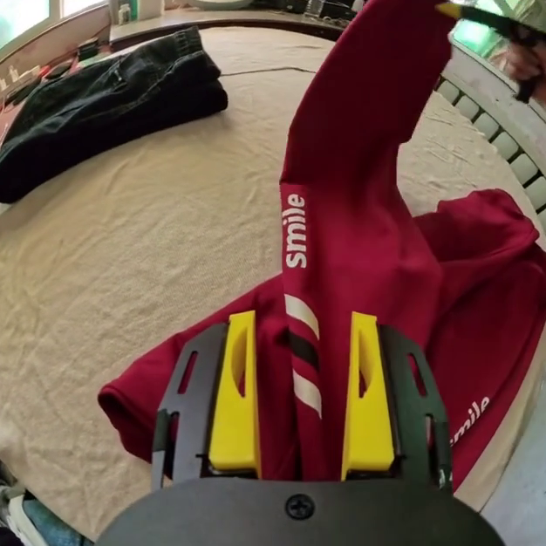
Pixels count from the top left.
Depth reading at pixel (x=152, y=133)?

About 0.279 metres.

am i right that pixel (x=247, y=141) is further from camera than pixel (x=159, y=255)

Yes.

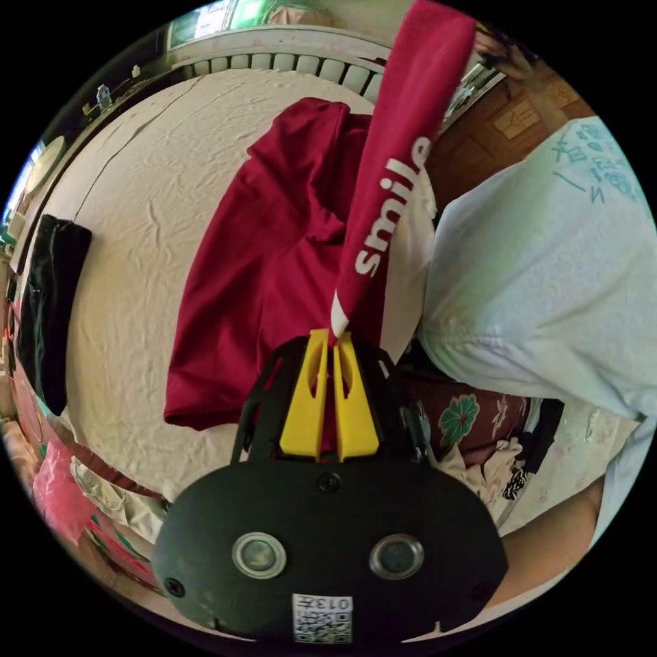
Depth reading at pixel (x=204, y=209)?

About 0.207 metres.

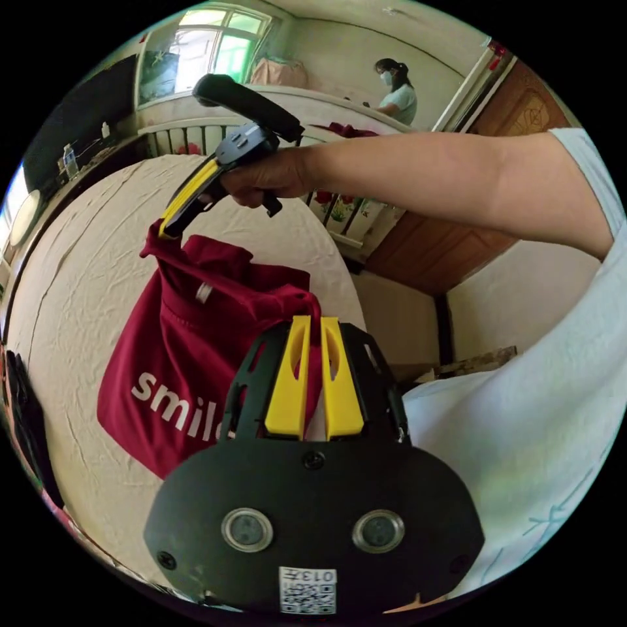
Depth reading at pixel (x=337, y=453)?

About 0.048 metres.

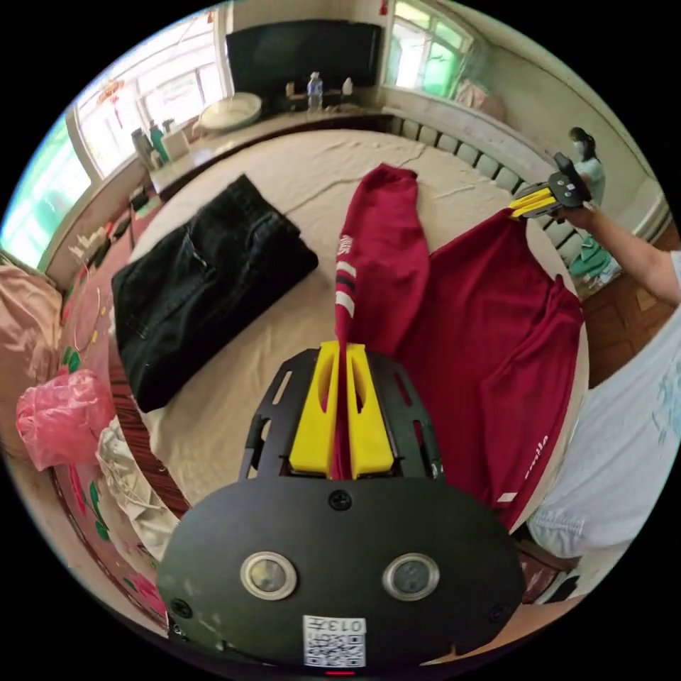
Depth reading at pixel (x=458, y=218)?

About 0.356 metres.

